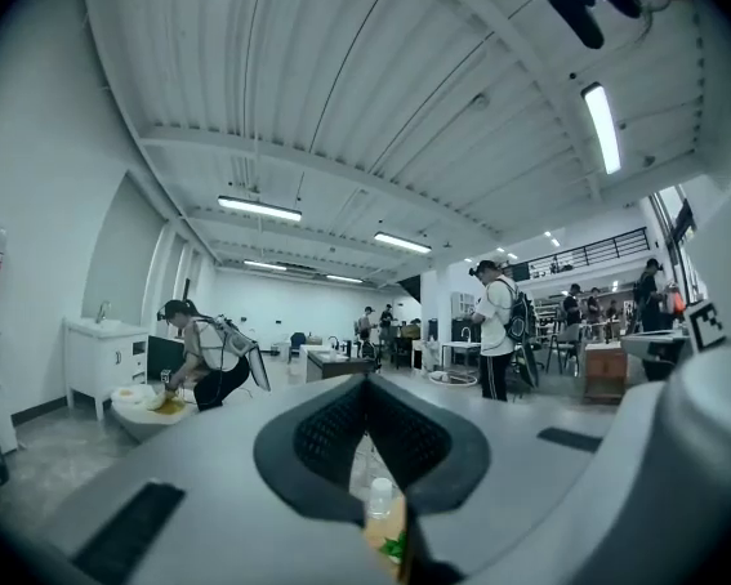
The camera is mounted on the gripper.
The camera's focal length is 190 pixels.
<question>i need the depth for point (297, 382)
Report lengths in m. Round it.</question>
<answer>Around 3.38m.</answer>
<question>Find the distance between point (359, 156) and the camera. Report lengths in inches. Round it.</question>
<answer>Around 72in.</answer>
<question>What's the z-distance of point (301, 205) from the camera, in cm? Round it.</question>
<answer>Around 278cm.</answer>
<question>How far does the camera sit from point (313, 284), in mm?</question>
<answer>Around 5105mm.</answer>
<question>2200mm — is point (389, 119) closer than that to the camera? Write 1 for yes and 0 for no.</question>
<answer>1</answer>
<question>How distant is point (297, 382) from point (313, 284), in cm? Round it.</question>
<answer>Around 258cm.</answer>
